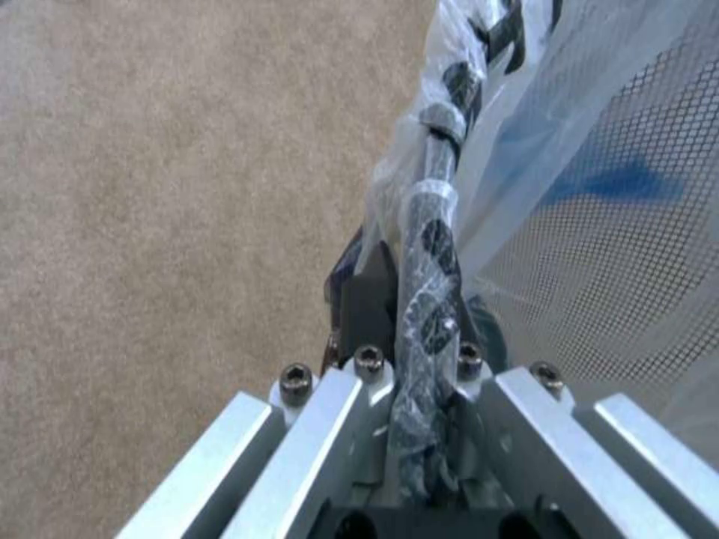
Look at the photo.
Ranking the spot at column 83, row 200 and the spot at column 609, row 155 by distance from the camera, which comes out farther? The spot at column 83, row 200
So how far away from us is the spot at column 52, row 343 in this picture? ~40.6 centimetres
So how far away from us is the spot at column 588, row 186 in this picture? ~20.9 centimetres
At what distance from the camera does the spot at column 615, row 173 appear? ~19.8 centimetres
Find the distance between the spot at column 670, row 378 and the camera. ~19.1 centimetres
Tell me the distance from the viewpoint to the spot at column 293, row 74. ~62.3 centimetres
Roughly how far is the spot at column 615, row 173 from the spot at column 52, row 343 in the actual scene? ~53.8 centimetres
